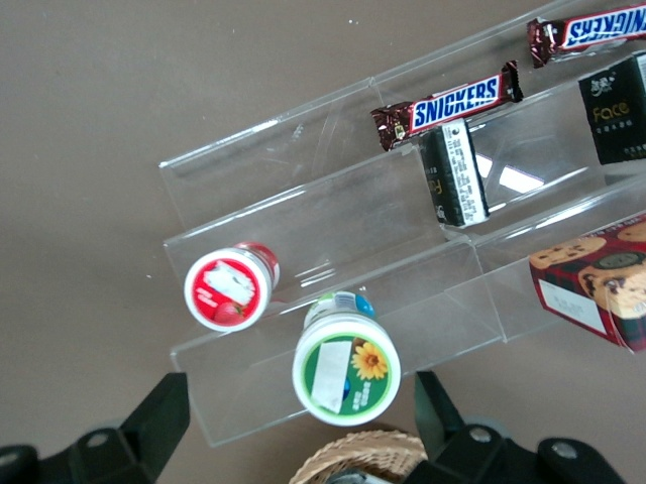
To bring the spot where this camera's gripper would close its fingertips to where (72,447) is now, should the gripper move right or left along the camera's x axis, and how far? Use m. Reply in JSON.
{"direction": "left", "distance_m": 0.053}

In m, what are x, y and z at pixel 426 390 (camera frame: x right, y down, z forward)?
(0.031, 0.047, 0.123)

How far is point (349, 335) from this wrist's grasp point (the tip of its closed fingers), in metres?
0.042

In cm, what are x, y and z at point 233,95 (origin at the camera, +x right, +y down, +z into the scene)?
(-9.9, -15.6, 40.8)

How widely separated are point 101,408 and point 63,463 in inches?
16.47

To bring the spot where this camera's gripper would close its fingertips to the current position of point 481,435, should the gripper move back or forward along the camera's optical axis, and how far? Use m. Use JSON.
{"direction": "back", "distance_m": 0.059}

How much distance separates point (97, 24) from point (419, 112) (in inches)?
13.62

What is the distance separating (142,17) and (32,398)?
437 mm

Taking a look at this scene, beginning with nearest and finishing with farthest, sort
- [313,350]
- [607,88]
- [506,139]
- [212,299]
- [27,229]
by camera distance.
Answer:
[313,350] < [212,299] < [607,88] < [506,139] < [27,229]

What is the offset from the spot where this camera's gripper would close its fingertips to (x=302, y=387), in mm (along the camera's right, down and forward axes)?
(-3, 19, 38)

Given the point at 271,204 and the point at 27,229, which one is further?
the point at 27,229

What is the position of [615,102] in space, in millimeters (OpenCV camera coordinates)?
(212, -104, 284)

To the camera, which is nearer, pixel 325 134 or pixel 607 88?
pixel 607 88

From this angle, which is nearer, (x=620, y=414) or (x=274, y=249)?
(x=274, y=249)

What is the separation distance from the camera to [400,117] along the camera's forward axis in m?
0.370

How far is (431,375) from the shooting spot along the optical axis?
134 millimetres

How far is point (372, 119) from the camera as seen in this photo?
0.409 meters

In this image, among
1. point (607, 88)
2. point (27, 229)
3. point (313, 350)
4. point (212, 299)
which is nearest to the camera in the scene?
point (313, 350)

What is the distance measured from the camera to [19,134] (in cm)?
41.2

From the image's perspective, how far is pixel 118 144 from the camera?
413 millimetres

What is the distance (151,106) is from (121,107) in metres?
0.032

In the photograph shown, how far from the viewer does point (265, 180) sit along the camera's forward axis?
1.361 feet

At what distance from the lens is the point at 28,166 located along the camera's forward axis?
1.362 ft

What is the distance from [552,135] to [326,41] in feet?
0.814

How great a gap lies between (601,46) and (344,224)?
299 millimetres

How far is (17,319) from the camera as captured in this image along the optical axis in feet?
1.406

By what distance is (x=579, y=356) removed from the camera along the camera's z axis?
1.410 ft
